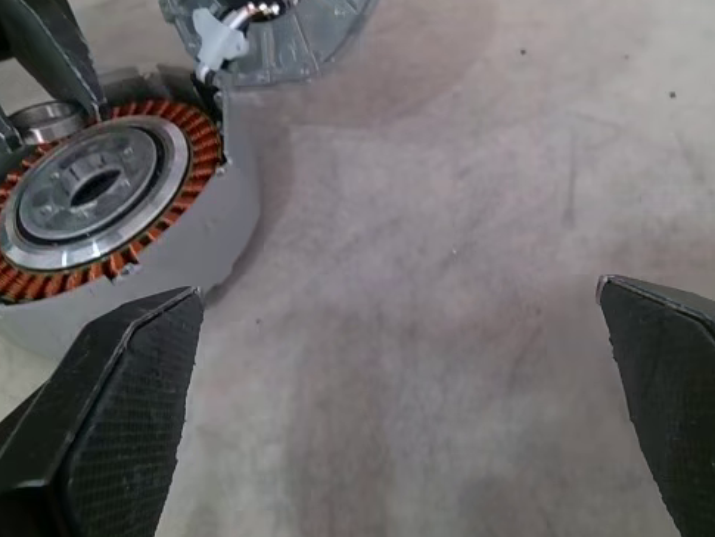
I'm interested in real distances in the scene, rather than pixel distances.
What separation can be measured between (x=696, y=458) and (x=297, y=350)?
8.8 centimetres

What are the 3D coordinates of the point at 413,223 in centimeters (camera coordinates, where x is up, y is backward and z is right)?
(1.2, -15.5, 1.5)

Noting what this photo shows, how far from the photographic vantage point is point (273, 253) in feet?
0.528

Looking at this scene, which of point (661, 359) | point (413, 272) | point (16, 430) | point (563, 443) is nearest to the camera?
point (16, 430)

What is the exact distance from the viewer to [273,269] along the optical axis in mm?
157

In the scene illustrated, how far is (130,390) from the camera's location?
2.82 inches

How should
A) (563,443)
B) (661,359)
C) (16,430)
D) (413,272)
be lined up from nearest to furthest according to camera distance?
(16,430)
(661,359)
(563,443)
(413,272)

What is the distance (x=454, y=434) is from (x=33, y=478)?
3.24 inches

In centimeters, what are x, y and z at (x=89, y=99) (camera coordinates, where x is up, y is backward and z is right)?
(4.6, -15.5, -7.3)

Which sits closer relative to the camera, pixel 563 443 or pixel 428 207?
pixel 563 443

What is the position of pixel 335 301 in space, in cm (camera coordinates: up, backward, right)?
(-0.8, -14.6, -0.5)

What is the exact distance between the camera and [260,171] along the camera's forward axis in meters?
0.181

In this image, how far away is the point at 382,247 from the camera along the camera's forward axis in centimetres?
15.3

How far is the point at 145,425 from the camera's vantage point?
0.076 m

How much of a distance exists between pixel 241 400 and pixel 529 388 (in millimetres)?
65

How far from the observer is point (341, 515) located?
11.6 cm

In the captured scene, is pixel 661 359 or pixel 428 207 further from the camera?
pixel 428 207

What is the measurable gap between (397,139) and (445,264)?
0.050 meters

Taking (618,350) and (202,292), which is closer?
(618,350)

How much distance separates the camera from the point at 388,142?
17.6cm

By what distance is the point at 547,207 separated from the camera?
0.482ft

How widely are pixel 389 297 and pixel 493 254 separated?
0.027 meters

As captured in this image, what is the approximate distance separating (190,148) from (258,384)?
0.231ft
